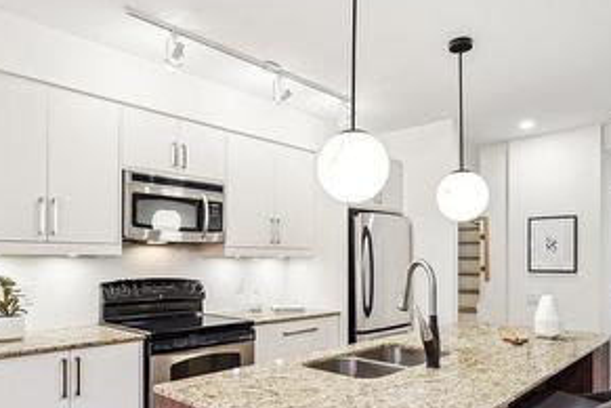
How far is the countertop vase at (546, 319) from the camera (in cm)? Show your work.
Edges: (547, 294), (547, 338)
Actual size ≈ 24.5 cm
Size in the image = 338 - 294 = 44 px
Focal length ≈ 510 px
Depth = focal length * actual size / size in the image = 510 * 24.5 / 44 = 284.0 cm
